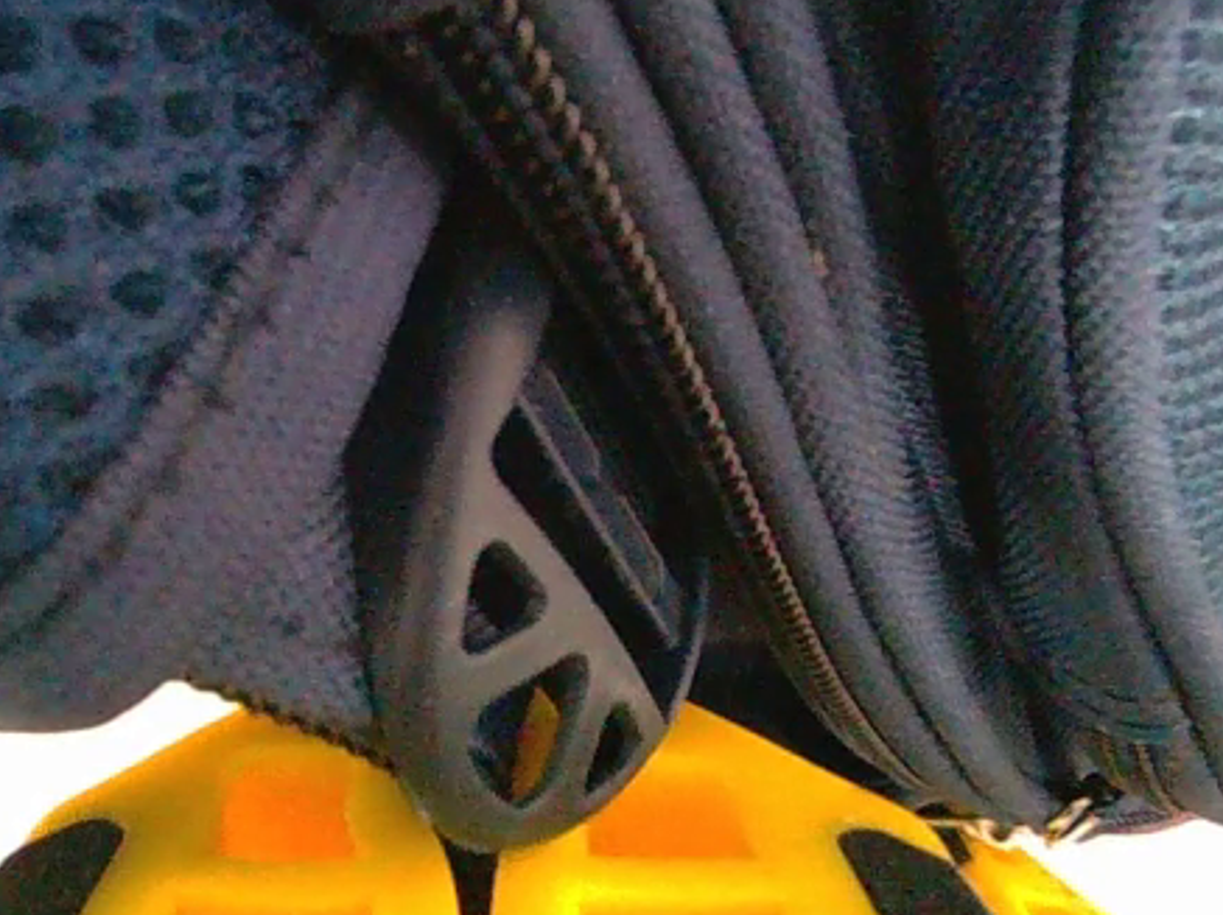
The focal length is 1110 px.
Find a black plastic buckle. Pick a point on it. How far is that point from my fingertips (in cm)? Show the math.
Where the fingertips would meet: at (480, 707), depth ≈ 9.4 cm
Black plastic buckle: at (535, 619), depth ≈ 6.0 cm
Ahead = object depth - fingertip depth = 6.0 - 9.4 = -3.4 cm
Right of the fingertips ≈ 0.3 cm
Down from the fingertips ≈ -1.7 cm
Total distance = sqrt(ahead^2 + right^2 + down^2) = sqrt((-3.4)^2 + 0.3^2 + (-1.7)^2) = 3.8 cm
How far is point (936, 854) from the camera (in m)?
0.061
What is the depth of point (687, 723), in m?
0.076
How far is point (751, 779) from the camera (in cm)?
6.9
